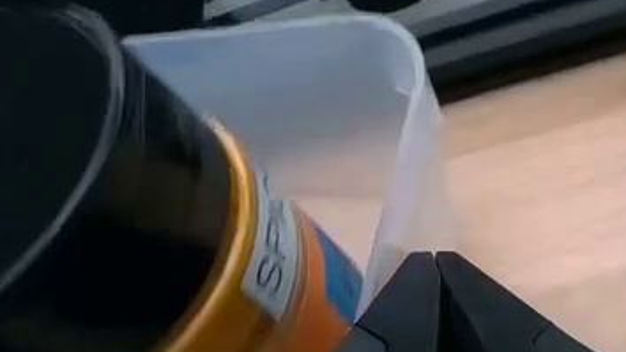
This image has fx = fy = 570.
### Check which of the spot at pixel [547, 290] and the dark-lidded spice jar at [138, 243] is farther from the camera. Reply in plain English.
The spot at pixel [547, 290] is further away.

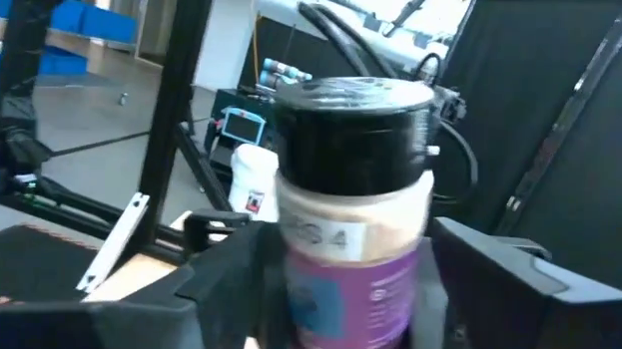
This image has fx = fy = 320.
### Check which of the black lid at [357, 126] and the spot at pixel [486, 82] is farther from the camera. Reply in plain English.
The spot at pixel [486, 82] is further away.

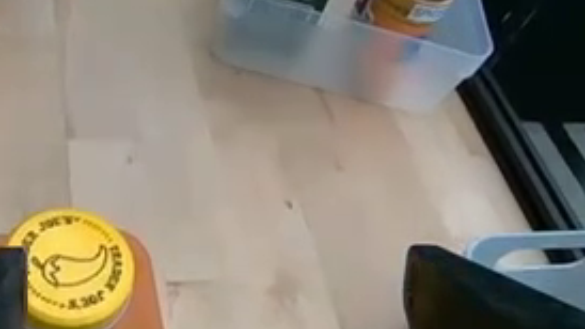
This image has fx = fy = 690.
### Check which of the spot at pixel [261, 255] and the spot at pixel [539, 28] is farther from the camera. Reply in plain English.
The spot at pixel [539, 28] is further away.

